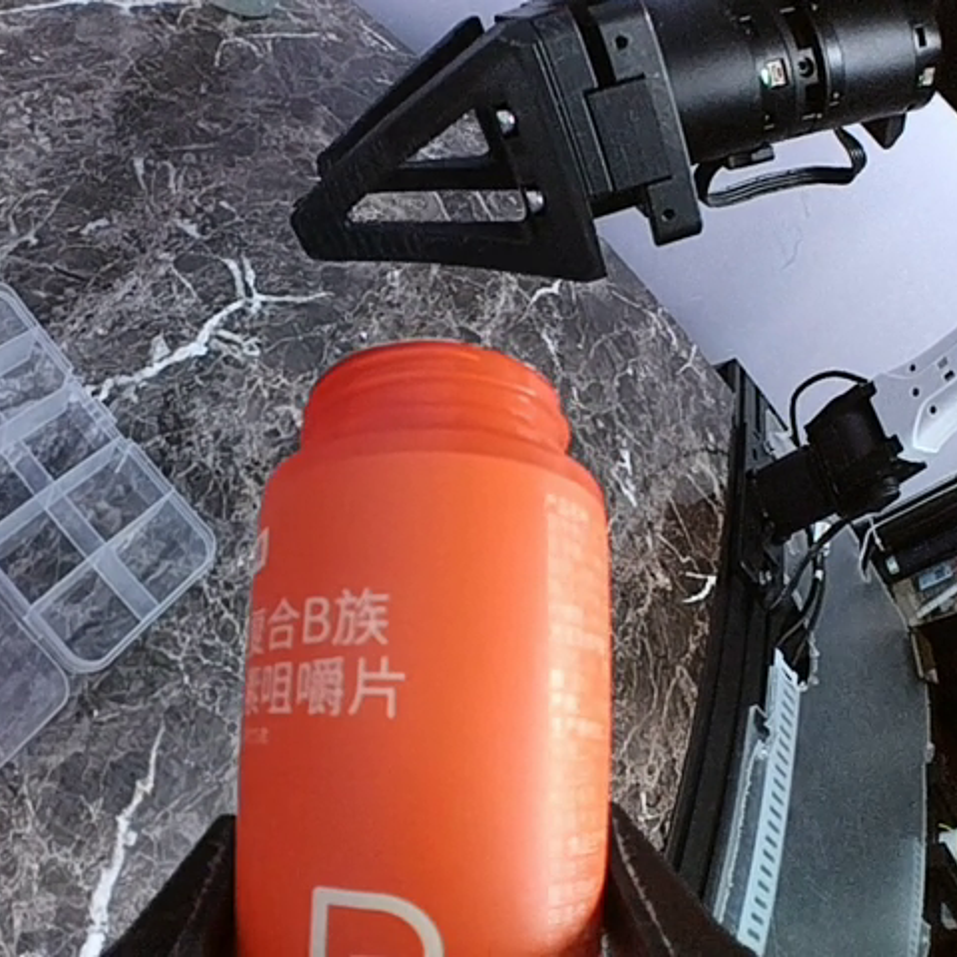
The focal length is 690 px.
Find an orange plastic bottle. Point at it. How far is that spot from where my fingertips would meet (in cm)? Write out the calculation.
Where the fingertips would meet: pixel (420, 843), depth ~ 9.2 cm
Orange plastic bottle: pixel (427, 758), depth ~ 6.6 cm
Ahead = object depth - fingertip depth = 6.6 - 9.2 = -2.6 cm
Right of the fingertips ~ 0.0 cm
Down from the fingertips ~ -2.6 cm
Total distance = sqrt(ahead**2 + right**2 + down**2) = sqrt((-2.6)**2 + 0.0**2 + (-2.6)**2) = 3.7 cm
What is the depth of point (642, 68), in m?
0.132
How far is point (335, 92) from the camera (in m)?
0.430
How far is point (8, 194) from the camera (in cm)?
24.0
